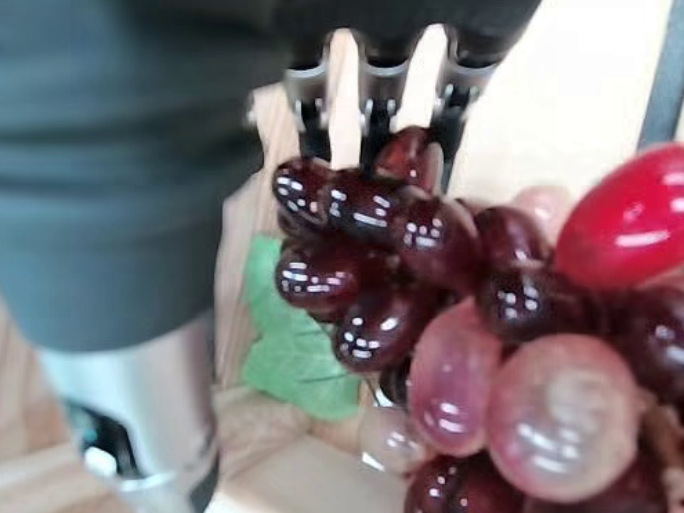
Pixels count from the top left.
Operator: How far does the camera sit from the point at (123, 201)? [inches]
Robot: 2.0 inches
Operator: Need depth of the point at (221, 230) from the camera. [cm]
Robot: 6.6 centimetres
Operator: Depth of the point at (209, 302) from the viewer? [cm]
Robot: 7.0 centimetres
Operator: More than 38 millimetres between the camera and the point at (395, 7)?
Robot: Yes
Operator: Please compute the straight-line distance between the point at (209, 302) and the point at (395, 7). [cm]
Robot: 5.6 centimetres
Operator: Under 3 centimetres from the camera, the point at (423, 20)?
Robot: No
